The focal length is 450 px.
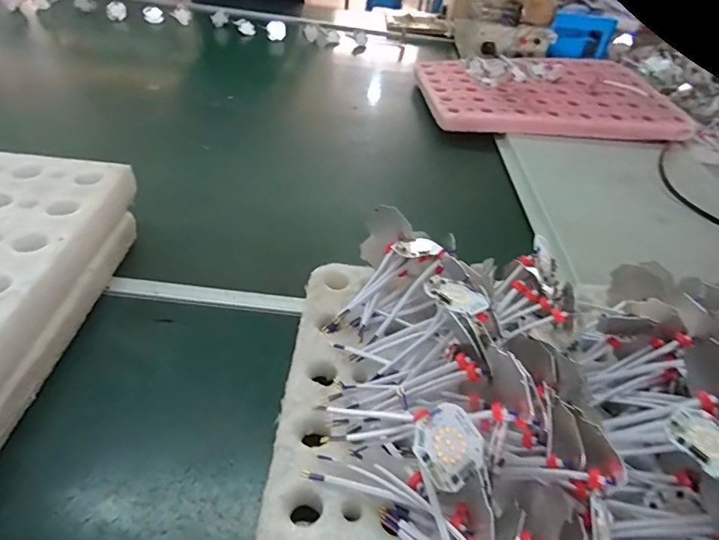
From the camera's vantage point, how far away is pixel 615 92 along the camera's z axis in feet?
3.388

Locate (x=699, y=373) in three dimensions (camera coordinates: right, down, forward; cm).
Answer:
(29.3, 8.9, 39.0)

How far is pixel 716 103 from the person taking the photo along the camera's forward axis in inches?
43.37

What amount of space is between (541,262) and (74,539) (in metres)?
0.446

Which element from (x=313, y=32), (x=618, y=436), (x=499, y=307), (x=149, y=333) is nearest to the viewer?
(x=618, y=436)

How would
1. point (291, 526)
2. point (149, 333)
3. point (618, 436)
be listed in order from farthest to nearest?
point (149, 333)
point (618, 436)
point (291, 526)

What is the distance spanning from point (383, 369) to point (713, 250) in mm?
581

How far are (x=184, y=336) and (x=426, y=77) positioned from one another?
0.889 meters

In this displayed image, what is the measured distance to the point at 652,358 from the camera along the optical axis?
1.319 feet

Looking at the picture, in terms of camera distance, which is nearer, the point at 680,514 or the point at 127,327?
the point at 680,514

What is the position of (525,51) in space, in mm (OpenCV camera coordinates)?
(457, -601, 1250)

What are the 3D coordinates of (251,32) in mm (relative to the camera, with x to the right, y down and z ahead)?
(-327, -717, 1369)

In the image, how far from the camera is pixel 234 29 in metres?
1.359

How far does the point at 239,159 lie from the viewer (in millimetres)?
872

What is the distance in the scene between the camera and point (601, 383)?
0.415 metres

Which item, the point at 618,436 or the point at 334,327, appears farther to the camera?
the point at 334,327

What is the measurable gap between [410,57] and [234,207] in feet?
3.203

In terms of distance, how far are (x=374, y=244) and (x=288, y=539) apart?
0.302 meters

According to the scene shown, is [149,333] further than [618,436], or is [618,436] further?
[149,333]

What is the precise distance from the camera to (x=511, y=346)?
406mm

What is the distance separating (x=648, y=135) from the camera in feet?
3.083

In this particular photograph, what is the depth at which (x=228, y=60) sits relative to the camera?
133.7cm

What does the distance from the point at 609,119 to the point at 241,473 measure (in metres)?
0.974
